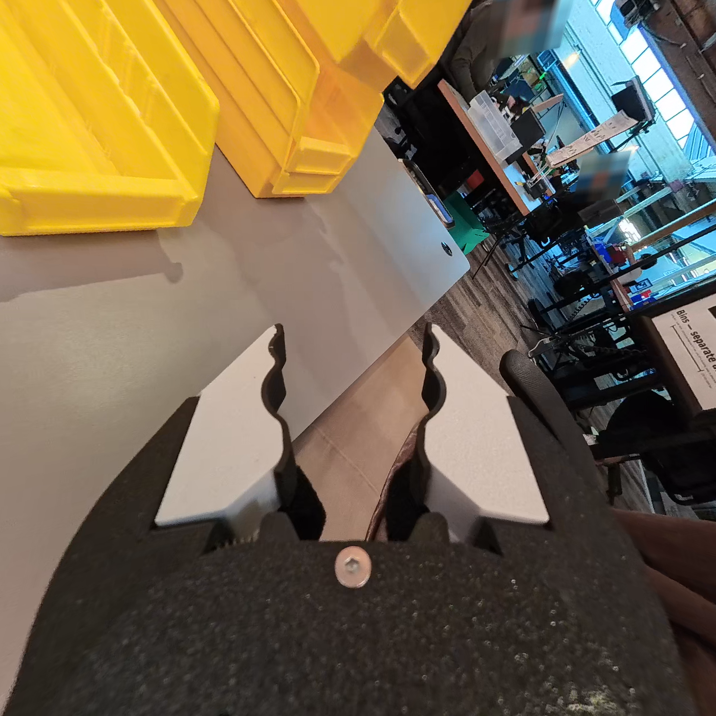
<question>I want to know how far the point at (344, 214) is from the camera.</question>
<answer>40.7 cm.</answer>
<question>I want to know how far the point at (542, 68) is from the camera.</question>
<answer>461.1 cm.</answer>
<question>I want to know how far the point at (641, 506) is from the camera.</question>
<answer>299.2 cm.</answer>
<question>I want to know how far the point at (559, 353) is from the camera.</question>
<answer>323.6 cm.</answer>
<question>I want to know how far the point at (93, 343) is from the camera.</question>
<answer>16.7 cm.</answer>
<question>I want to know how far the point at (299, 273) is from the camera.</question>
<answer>29.9 cm.</answer>
